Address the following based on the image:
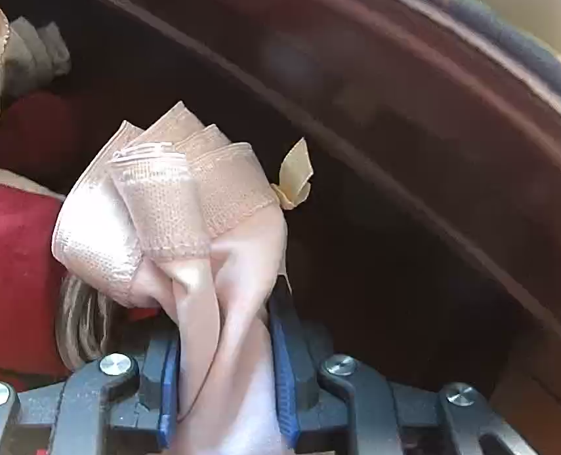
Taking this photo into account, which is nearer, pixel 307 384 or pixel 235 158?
pixel 307 384

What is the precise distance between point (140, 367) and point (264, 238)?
42 mm

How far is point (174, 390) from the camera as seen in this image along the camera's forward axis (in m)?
0.079

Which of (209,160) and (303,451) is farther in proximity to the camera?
(209,160)

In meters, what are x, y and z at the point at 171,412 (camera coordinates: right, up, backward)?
(-0.020, -0.037, -0.072)

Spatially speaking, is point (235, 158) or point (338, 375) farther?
point (235, 158)

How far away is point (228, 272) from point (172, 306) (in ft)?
0.051

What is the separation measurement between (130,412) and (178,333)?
0.080 feet

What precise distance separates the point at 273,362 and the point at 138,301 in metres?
0.034

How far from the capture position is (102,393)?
0.066 meters

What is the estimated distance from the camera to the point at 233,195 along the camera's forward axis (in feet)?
0.325

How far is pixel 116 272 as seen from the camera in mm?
86

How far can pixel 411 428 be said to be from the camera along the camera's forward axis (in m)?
0.068

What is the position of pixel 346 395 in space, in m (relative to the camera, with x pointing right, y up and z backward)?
(0.014, -0.034, -0.076)

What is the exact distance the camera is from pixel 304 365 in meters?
0.081

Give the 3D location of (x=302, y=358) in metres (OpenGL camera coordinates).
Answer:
(0.005, -0.028, -0.082)

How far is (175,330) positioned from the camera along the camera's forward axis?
0.089 metres

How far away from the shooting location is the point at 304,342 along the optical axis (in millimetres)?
88

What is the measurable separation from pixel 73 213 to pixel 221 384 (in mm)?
54

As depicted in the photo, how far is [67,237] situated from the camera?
0.088 m

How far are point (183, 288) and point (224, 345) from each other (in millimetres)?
16
